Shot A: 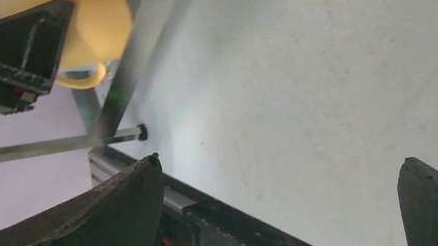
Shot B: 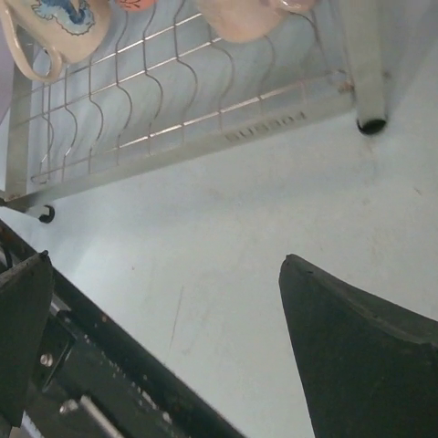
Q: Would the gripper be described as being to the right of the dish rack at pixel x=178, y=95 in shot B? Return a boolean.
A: False
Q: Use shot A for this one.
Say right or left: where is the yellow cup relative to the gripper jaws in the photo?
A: Left
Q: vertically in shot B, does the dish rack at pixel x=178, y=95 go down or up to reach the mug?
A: Up
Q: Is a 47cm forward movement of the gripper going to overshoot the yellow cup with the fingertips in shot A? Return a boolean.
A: True
